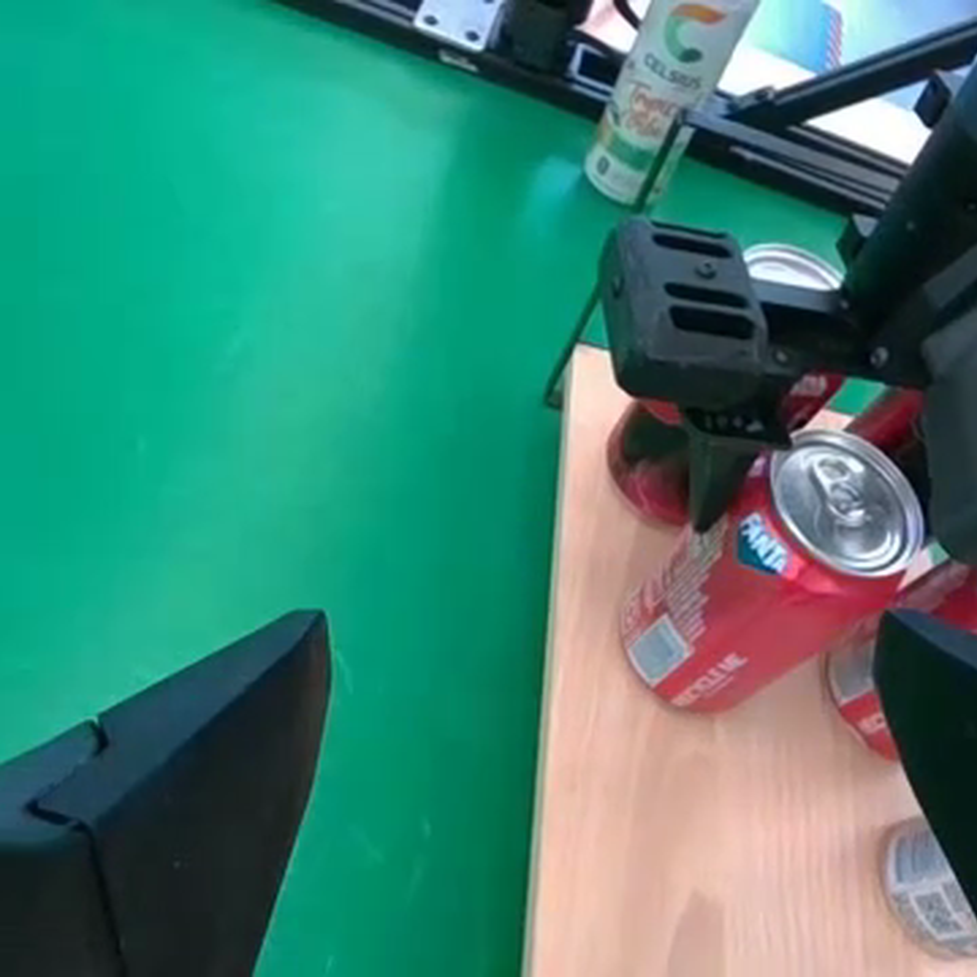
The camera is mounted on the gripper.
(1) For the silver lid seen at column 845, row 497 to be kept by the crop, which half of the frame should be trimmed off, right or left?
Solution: Left
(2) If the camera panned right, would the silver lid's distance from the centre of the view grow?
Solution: No
